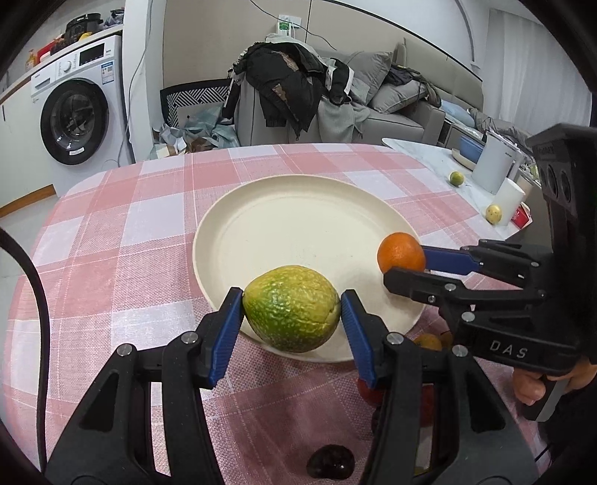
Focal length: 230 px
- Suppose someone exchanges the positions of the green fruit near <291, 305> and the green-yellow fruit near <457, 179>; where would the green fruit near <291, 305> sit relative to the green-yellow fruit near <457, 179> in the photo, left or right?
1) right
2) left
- 1) right
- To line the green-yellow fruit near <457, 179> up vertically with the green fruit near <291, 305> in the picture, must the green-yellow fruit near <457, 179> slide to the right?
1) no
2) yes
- 1) no
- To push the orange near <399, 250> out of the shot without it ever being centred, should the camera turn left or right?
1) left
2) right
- 1) left
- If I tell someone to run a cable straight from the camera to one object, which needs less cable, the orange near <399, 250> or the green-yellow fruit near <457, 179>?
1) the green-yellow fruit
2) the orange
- 2) the orange
